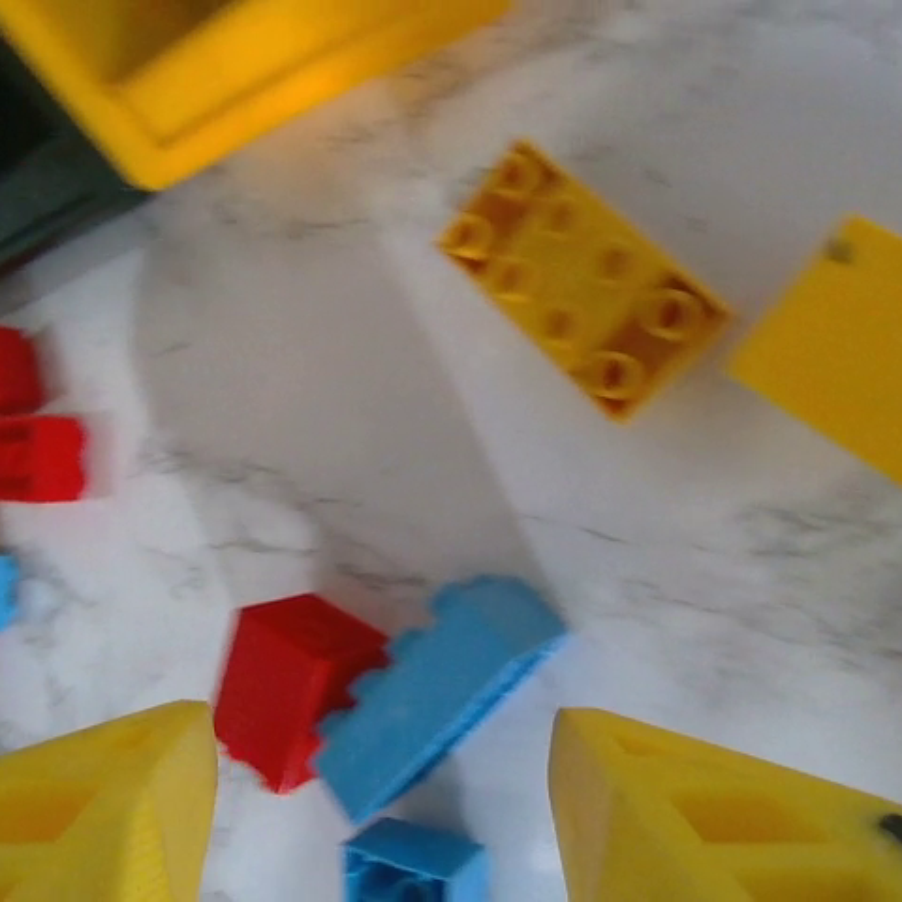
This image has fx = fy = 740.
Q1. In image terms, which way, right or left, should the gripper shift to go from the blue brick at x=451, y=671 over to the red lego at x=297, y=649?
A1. left

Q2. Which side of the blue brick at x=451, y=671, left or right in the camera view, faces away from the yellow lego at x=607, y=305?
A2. left

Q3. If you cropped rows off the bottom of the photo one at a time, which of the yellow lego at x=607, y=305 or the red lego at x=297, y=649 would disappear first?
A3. the red lego

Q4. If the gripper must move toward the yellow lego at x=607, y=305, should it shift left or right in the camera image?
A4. right

